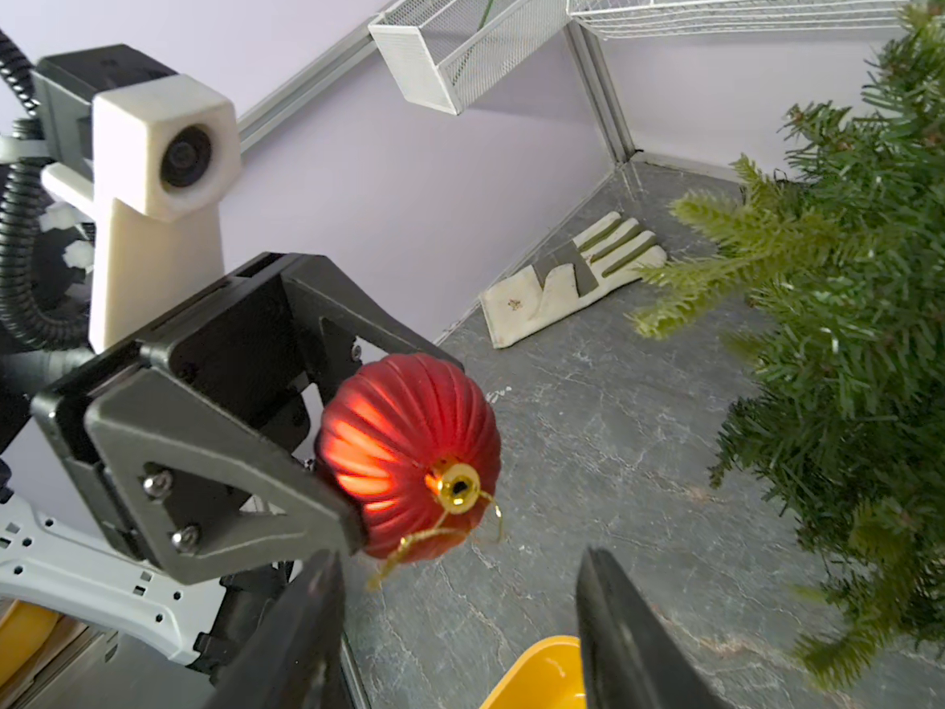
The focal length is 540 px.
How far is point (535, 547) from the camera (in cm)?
52.7
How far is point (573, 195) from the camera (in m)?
0.91
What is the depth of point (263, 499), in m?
0.13
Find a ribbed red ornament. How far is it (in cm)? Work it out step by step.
Position in the image: (411, 437)
Edges: (343, 489), (493, 416)
Size in the image = sqrt((493 - 343)^2 + (489 - 416)^2) = 167 px
Actual size: about 4.1 cm
Distance = focal length * actual size / size in the image = 540 * 4.1 / 167 = 13.3 cm
